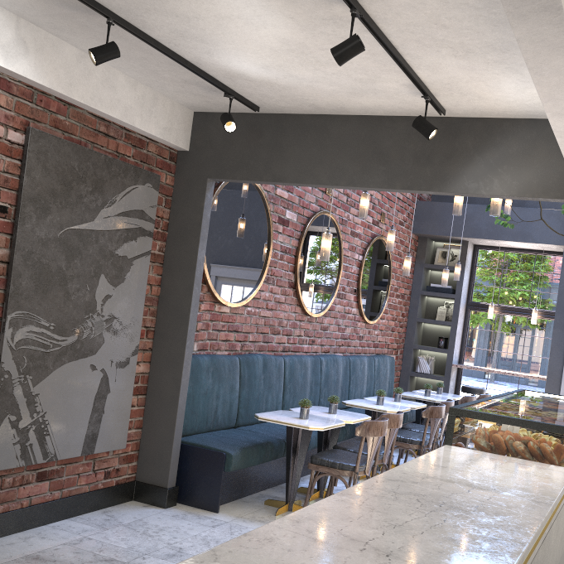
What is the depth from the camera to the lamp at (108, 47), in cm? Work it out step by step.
Opposite edges: (107, 19), (116, 58)
Real span parallel to the image plane: about 20.8 cm
Apparent span = sqrt((116 - 107)^2 + (58 - 19)^2) = 40 px
Focal length: about 730 px
Depth = focal length * real span / apparent span = 730 * 20.8 / 40 = 379.6 cm
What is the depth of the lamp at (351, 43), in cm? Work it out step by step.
Opposite edges: (356, 13), (333, 56)
Real span parallel to the image plane: about 22.2 cm
Apparent span = sqrt((356 - 333)^2 + (56 - 13)^2) = 49 px
Depth = focal length * real span / apparent span = 730 * 22.2 / 49 = 330.7 cm
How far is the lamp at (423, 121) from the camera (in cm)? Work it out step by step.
Opposite edges: (429, 100), (413, 128)
Real span parallel to the image plane: about 19.0 cm
Apparent span = sqrt((429 - 413)^2 + (128 - 100)^2) = 32 px
Depth = focal length * real span / apparent span = 730 * 19.0 / 32 = 433.4 cm
